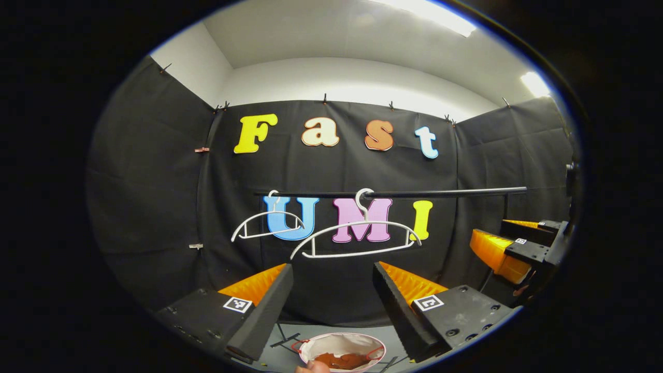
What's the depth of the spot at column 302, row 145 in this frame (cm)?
Depth: 99.9 cm.
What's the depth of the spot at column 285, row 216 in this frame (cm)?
Depth: 92.2 cm.
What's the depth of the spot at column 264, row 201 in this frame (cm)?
Depth: 92.9 cm.
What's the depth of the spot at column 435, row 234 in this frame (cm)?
Depth: 94.8 cm.
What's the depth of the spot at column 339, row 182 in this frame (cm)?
Depth: 99.1 cm.
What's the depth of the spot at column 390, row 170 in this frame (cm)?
Depth: 99.8 cm.
